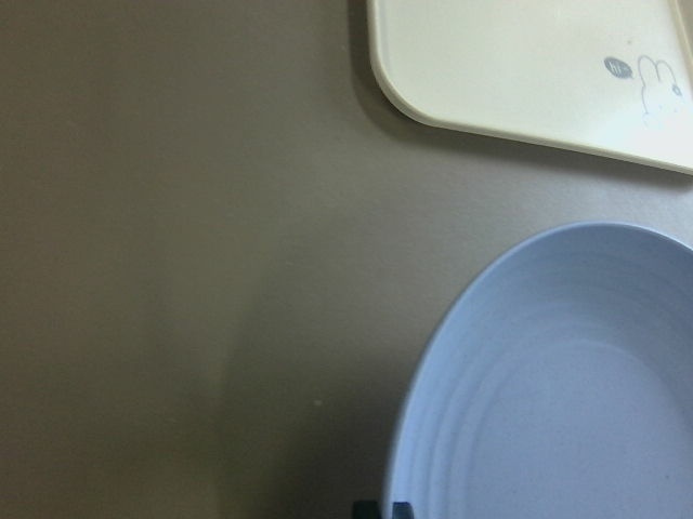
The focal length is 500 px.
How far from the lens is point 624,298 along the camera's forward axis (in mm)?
209

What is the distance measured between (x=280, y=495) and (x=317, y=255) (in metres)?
0.10

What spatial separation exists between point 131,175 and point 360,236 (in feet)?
0.33

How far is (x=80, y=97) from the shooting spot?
0.650 feet

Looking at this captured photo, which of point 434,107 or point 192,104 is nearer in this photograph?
point 192,104

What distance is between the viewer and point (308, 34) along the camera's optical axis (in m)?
0.25

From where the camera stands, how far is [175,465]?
0.18 metres

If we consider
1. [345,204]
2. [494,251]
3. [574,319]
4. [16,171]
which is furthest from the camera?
[494,251]

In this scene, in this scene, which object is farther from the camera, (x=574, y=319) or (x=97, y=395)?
(x=574, y=319)

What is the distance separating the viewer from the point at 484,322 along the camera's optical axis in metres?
0.18

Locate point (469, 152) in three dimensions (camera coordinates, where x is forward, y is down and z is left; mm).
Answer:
(276, -60, -67)

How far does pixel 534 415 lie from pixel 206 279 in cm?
13.9

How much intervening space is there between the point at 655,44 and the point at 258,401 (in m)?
0.40

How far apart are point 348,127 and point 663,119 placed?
258 millimetres

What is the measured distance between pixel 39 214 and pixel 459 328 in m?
0.15

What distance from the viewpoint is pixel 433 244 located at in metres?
0.25

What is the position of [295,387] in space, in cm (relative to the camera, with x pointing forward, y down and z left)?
(20.3, 5.1, 2.1)

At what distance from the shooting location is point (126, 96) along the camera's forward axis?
20.6 cm

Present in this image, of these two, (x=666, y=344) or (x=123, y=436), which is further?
(x=666, y=344)

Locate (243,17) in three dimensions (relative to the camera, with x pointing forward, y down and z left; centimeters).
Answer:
(23.9, -11.6, 4.9)

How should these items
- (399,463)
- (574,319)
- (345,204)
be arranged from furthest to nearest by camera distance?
(345,204)
(574,319)
(399,463)

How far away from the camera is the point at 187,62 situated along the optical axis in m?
0.22

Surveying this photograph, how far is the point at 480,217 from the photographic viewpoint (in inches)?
10.52
